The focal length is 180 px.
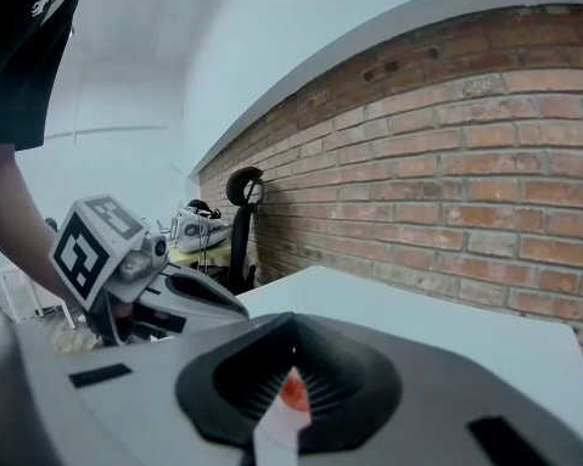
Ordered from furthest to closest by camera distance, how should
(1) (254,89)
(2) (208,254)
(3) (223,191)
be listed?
(3) (223,191), (2) (208,254), (1) (254,89)

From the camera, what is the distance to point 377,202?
0.473m

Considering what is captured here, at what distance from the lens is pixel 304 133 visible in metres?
0.633

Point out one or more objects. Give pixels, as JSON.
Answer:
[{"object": "apple", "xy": [296, 394]}]

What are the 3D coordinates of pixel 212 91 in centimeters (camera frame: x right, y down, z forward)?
(-54.0, -92.3, 98.8)

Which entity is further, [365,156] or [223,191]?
[223,191]

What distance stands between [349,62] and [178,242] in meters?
1.136

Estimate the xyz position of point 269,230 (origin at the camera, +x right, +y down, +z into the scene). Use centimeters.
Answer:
(-11.4, -1.2, 94.7)

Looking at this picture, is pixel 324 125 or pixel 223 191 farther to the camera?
pixel 223 191

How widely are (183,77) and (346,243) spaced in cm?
292.3

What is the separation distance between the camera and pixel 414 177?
0.378 metres

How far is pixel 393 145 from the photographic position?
0.400 meters

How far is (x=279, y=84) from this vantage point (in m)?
0.516

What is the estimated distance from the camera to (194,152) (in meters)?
1.507

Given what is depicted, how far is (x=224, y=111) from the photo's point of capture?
0.855 meters

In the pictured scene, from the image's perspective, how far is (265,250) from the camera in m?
1.012

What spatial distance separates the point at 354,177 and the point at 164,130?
241.4cm

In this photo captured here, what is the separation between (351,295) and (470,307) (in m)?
0.304
